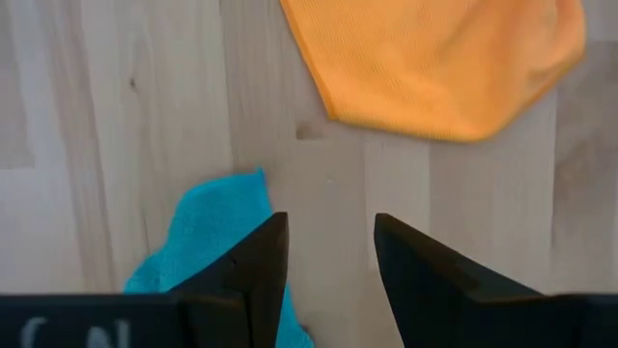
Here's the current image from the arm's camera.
Next, the distance between the teal cloth located at x=209, y=237 and the spot at pixel x=494, y=171. In metres, please.
Answer: 0.208
Measure how far the spot at pixel x=82, y=83 and the orange cloth located at x=435, y=58 are from each other. In metres, please.
Answer: 0.244
Estimate how far from the lens the spot at pixel x=587, y=76 is. In metres, please.
Answer: 0.218
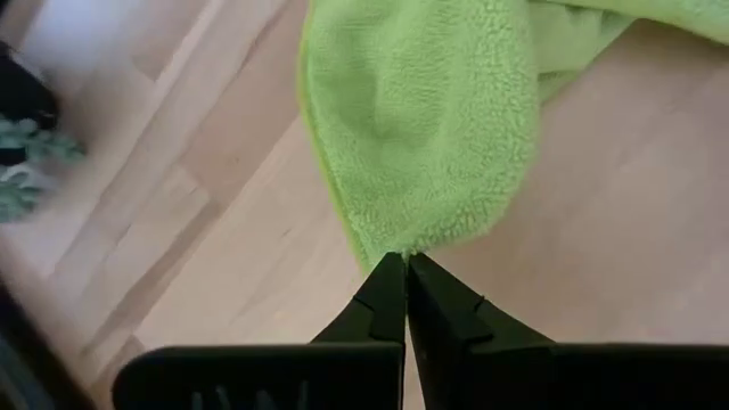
Next, the distance between the spot at pixel x=637, y=172 and the spot at pixel x=73, y=372. In metres, please.
Answer: 0.357
Measure how far the spot at pixel x=91, y=75 and the spot at pixel x=93, y=383 are from each other. In metres, please.
Answer: 0.208
Estimate how far from the lens the spot at pixel x=73, y=372 is. In metres, please.
Answer: 0.250
